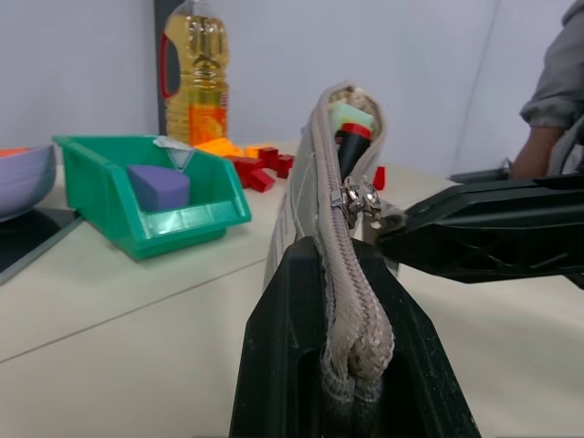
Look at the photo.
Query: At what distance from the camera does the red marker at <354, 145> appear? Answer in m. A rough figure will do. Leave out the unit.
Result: 0.13
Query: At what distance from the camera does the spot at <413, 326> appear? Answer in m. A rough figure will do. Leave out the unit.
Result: 0.06
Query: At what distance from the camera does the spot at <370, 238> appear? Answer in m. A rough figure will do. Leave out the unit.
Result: 0.10
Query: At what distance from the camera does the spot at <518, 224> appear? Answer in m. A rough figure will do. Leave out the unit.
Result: 0.10
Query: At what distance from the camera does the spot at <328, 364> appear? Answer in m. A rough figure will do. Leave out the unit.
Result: 0.06
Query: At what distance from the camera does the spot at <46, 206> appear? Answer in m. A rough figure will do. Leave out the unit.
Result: 0.38
